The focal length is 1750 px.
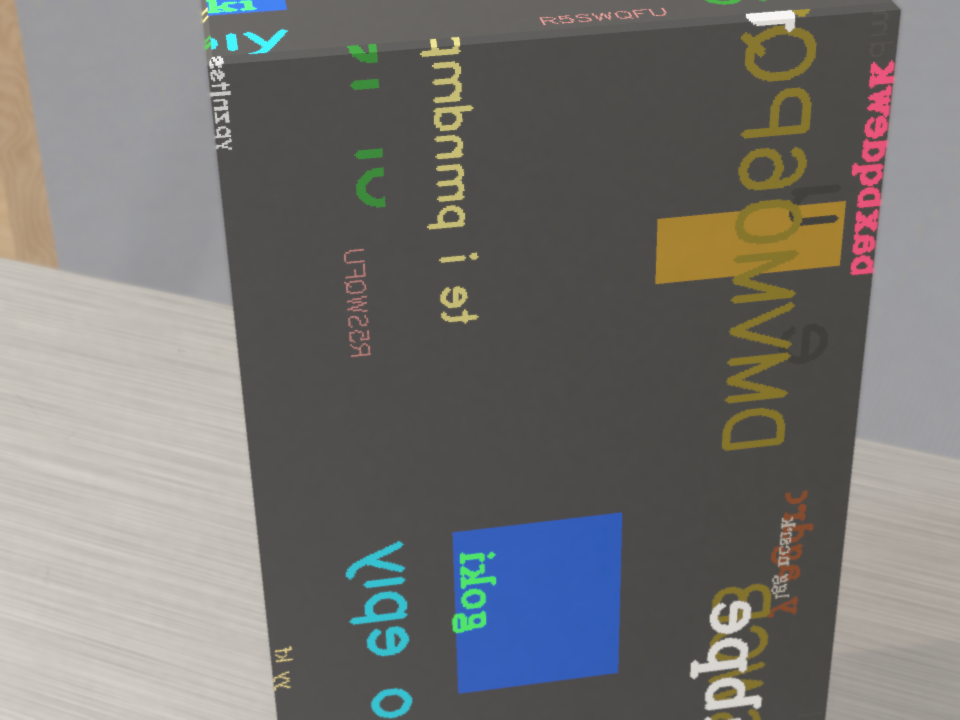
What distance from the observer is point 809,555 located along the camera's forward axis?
0.277 m

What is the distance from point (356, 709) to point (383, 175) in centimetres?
9.2

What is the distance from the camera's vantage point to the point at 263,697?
370mm

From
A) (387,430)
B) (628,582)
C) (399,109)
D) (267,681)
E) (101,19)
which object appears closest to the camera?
(399,109)

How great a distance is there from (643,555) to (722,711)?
3.7cm

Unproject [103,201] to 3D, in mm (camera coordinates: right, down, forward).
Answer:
(-559, -235, 2599)

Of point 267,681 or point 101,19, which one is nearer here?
point 267,681

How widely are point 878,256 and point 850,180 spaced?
2.213m

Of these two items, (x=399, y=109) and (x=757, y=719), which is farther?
(x=757, y=719)

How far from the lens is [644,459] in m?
0.262

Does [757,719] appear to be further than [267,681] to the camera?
No

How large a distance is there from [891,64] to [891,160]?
2.509 meters

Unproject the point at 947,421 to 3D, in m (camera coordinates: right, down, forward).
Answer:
(0.545, 0.072, 2.041)

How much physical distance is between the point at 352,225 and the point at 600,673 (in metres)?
0.091

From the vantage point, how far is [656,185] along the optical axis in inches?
9.41

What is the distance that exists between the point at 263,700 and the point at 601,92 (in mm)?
186

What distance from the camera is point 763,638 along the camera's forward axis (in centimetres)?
28.4

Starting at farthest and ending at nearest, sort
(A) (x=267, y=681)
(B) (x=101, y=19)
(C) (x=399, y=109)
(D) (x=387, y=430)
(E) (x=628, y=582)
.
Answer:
(B) (x=101, y=19) → (A) (x=267, y=681) → (E) (x=628, y=582) → (D) (x=387, y=430) → (C) (x=399, y=109)

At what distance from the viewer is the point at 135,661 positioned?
1.249 feet

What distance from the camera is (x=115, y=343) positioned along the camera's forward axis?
49.9 centimetres

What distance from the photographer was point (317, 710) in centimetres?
27.6

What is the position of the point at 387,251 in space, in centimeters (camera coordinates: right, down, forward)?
(-1.3, -1.5, 23.7)

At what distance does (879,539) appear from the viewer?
0.413 meters
